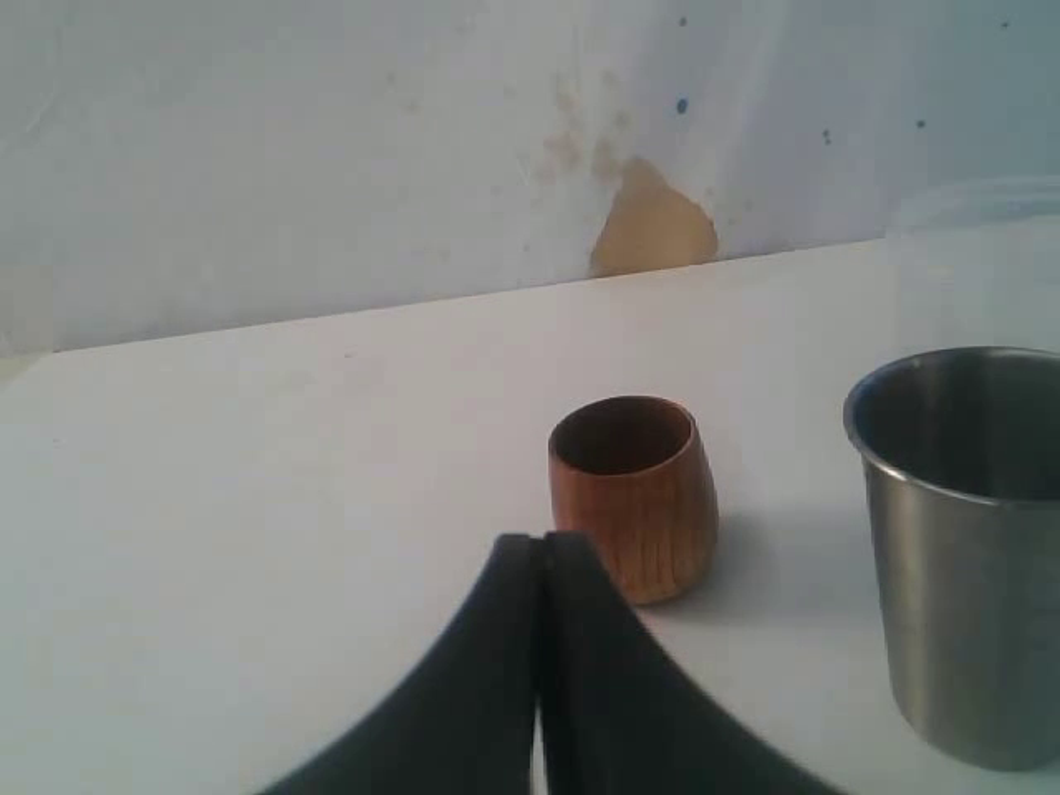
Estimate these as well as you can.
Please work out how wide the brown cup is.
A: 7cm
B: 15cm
A
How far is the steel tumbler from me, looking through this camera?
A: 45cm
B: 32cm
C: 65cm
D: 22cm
D
